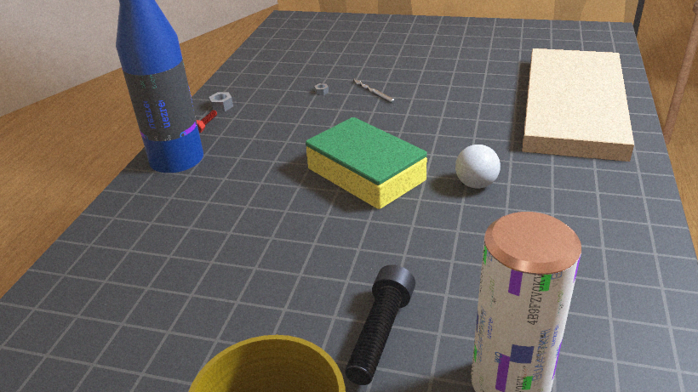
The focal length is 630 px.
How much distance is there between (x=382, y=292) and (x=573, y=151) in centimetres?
29.6

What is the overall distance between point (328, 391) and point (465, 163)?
0.319 meters

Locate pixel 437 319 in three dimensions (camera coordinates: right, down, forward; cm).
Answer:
(6.9, 9.5, 48.9)

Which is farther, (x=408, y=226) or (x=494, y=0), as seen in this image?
(x=494, y=0)

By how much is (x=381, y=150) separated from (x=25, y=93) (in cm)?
236.0

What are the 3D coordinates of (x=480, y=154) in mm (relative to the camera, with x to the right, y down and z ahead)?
(124, -40, 598)

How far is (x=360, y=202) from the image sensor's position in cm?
61.5

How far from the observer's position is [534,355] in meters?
0.379

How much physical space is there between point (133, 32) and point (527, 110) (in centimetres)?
41.9

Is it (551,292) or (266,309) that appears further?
(266,309)

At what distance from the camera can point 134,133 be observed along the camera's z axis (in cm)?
232.2

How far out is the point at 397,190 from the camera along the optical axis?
0.610 m

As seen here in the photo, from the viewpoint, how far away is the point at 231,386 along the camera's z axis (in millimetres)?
344

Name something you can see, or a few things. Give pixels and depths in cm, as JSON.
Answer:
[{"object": "can", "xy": [523, 308], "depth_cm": 35.6}, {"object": "ball", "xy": [477, 166], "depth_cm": 59.6}, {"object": "nut", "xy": [220, 101], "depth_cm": 77.5}, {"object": "bolt", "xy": [380, 321], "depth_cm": 45.8}]

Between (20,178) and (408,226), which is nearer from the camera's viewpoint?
(408,226)

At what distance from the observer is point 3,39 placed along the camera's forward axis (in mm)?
2394

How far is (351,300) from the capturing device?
50.9 centimetres

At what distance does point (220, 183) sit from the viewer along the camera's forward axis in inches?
25.79
